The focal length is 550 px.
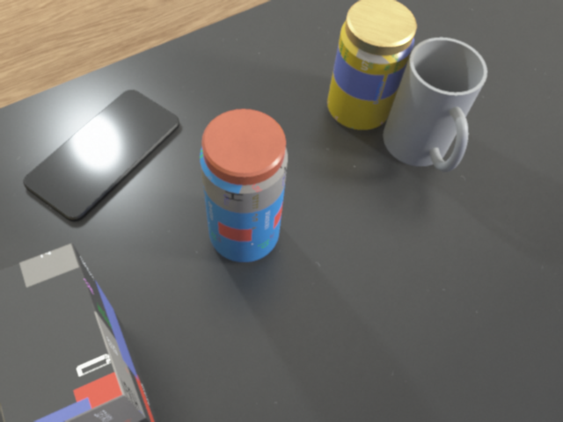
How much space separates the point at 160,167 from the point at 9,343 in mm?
281

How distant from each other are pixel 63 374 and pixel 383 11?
0.403m

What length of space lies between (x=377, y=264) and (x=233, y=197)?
0.179 meters

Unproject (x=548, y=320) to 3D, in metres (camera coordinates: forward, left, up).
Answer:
(0.499, -0.242, -0.099)

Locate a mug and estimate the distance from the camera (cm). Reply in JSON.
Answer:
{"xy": [432, 109], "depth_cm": 49.9}

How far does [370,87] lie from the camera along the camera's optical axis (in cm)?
52.9

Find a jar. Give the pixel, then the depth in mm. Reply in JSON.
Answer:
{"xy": [244, 183], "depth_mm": 391}

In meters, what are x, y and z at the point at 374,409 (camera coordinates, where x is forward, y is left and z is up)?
(0.452, -0.076, -0.163)

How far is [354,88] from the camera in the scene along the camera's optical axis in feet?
1.760

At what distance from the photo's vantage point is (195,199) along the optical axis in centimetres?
54.0

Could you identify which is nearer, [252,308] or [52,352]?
[52,352]

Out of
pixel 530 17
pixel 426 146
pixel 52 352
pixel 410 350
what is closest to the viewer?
pixel 52 352

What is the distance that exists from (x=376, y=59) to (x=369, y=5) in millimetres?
53

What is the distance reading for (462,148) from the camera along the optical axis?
492 mm

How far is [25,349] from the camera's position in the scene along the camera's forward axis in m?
0.300

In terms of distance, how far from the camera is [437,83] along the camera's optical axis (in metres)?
0.559

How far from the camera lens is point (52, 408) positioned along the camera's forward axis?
0.939 ft

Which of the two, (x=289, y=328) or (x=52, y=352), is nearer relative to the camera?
(x=52, y=352)

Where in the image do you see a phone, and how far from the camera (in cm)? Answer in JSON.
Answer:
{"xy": [101, 155], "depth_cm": 54.9}

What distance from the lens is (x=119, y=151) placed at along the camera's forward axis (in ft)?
1.811
